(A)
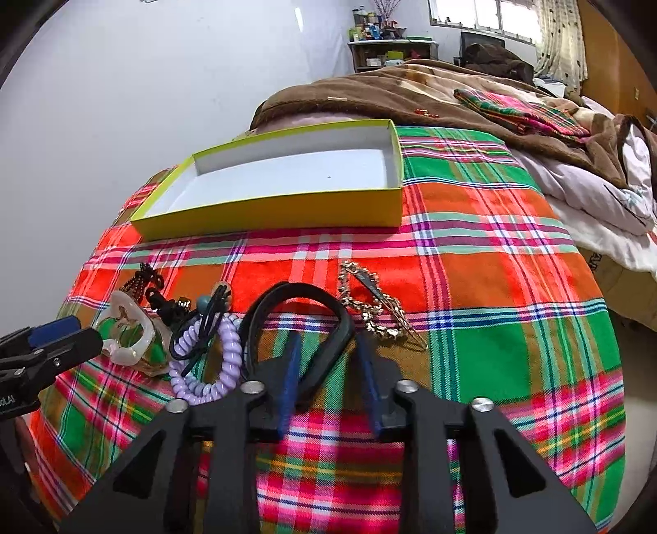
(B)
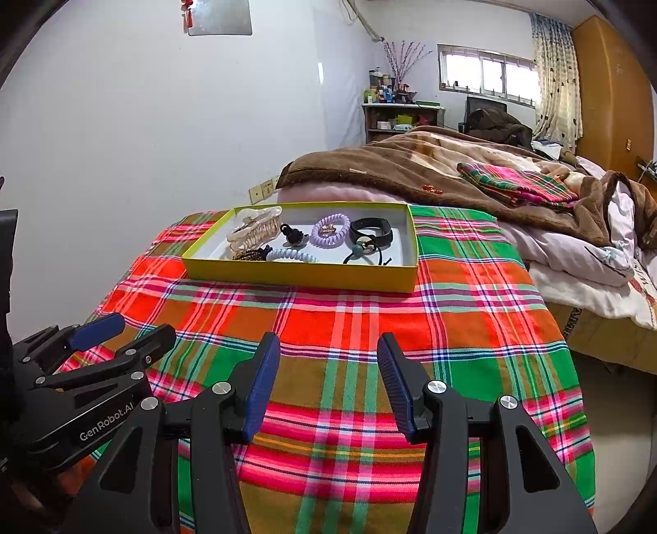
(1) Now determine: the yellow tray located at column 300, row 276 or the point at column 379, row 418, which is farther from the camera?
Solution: The yellow tray located at column 300, row 276.
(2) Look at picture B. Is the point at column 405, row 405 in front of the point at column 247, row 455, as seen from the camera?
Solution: Yes.
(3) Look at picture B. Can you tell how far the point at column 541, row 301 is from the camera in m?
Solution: About 0.203 m.
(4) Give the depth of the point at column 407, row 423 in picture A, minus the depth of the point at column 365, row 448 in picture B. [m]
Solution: -0.074 m.
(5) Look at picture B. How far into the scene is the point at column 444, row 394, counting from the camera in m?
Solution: About 0.071 m.
